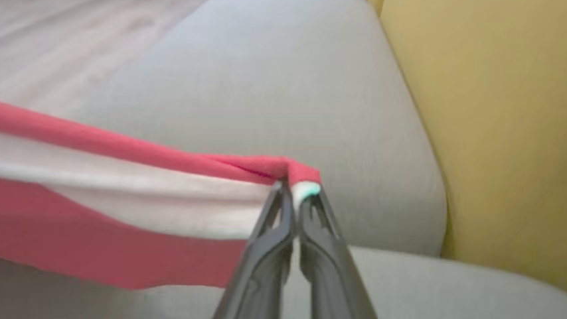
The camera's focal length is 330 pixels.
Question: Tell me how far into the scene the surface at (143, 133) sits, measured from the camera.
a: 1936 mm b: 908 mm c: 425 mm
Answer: c

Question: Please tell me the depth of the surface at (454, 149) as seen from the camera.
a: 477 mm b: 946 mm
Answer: a

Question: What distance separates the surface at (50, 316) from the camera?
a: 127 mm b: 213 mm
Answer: b

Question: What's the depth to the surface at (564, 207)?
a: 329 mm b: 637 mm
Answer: a

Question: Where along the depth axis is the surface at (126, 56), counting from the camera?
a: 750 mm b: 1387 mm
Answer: b

